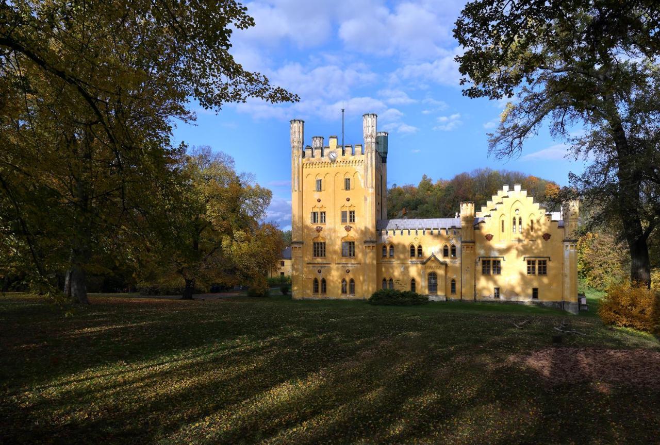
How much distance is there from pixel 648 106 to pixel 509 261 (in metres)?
21.6

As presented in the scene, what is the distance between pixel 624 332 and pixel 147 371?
747 inches

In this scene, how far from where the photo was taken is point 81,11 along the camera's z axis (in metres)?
7.84

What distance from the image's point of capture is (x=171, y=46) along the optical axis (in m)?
9.73

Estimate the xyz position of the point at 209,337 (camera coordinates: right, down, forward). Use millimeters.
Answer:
(-4251, 4069, 14742)

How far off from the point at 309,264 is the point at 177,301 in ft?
43.3

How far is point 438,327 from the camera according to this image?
18.7 metres

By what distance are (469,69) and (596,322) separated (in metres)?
19.6

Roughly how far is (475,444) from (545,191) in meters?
73.6

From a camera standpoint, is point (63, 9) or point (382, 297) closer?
point (63, 9)

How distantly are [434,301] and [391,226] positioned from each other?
789 centimetres

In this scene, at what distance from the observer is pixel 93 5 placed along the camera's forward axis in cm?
810

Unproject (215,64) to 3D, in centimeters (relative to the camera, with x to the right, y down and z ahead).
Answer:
(-252, -348, 919)

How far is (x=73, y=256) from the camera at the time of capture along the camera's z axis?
11.7 meters

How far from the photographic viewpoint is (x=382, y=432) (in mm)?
7887

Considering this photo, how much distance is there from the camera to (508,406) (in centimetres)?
892

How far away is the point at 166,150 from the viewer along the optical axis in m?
9.15

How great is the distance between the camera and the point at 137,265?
9930 millimetres

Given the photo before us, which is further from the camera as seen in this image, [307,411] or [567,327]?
[567,327]

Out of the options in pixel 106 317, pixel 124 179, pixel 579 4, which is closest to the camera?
pixel 579 4

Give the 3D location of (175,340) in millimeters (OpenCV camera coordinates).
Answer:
(-5158, 3953, 13945)

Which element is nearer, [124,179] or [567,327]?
[124,179]

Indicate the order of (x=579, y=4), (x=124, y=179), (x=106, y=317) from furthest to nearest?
(x=106, y=317)
(x=124, y=179)
(x=579, y=4)
